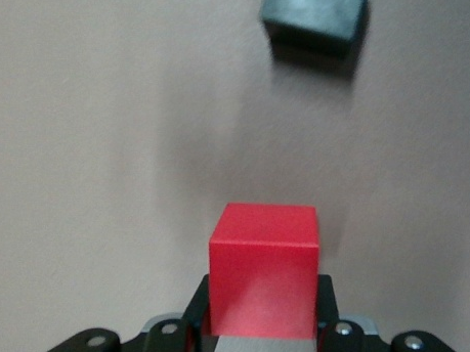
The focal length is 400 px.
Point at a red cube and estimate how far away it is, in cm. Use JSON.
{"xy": [262, 244], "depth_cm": 12.6}
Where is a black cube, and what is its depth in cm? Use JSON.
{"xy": [314, 0], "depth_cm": 14.4}
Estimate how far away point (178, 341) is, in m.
0.111
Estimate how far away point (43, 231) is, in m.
0.198
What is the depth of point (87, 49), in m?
0.189
